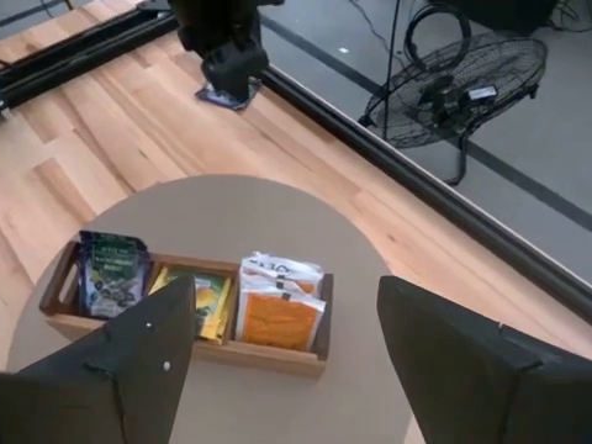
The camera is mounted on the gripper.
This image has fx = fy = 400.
Input: Need depth of the point at <570, 36> from the camera. No need to be exact.
Output: Approx. 2.17m
Input: For the point at <472, 199> and the point at <89, 164>, which is farther from the camera?
Output: The point at <472, 199>
Input: please estimate depth for the point at <6, 151>
No need to be exact.
Output: Approx. 0.49m
Input: Judging from the image, how far is the point at <106, 200> from the point at <435, 236>? No need to be exact.
Output: Approx. 0.37m
Input: i need the depth for the point at <435, 236>
No need to be exact.
Output: Approx. 0.45m
